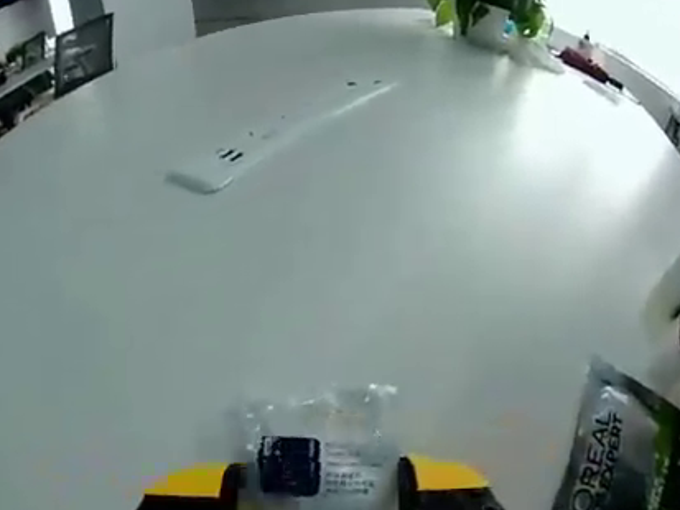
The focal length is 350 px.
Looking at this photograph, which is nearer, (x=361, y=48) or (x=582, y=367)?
(x=582, y=367)

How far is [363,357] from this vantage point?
0.144 m

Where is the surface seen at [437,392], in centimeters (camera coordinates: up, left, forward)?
(-5.6, -4.2, 13.4)

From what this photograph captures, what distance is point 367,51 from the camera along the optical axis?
51.9cm

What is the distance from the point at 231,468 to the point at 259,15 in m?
3.333

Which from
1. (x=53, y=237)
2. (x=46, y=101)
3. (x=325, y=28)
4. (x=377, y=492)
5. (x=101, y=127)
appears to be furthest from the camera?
(x=46, y=101)

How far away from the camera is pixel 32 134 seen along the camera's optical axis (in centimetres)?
36.0

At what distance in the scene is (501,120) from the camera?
34.5 centimetres

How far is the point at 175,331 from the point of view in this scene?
14.8 cm

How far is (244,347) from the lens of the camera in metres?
0.144

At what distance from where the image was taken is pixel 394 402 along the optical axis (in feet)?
0.429

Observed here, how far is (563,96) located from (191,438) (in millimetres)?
755

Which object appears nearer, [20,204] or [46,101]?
[20,204]

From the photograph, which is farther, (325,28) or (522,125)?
(325,28)

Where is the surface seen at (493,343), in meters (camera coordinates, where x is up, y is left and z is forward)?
(-0.040, -0.074, 0.152)

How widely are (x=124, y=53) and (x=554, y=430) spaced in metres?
2.799

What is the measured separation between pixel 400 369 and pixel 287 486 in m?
0.068

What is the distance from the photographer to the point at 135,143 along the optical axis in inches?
11.06

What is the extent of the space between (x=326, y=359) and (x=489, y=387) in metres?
0.074

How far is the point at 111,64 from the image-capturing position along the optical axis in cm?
125.4

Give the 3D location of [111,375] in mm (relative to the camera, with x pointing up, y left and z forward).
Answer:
(-53, 106, 128)

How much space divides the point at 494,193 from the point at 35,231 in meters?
0.356

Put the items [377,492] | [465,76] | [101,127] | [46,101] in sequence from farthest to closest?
1. [46,101]
2. [465,76]
3. [101,127]
4. [377,492]
